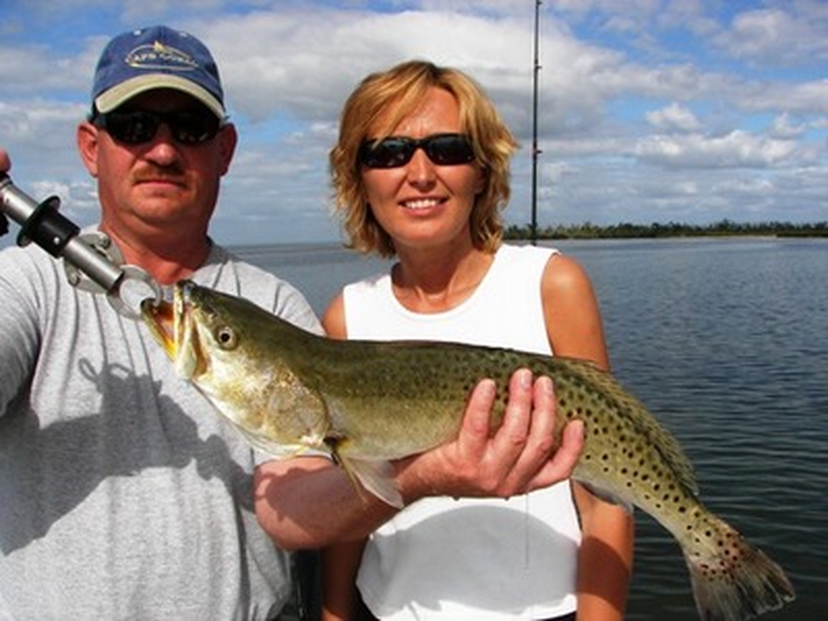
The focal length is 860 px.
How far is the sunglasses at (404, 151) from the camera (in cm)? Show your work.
Endpoints: (358, 154), (473, 148)
Actual size: about 15.1 cm
Size in the image = sqrt((473 - 358)^2 + (154 - 148)^2) = 115 px
Depth = focal length * actual size / size in the image = 860 * 15.1 / 115 = 112.9 cm
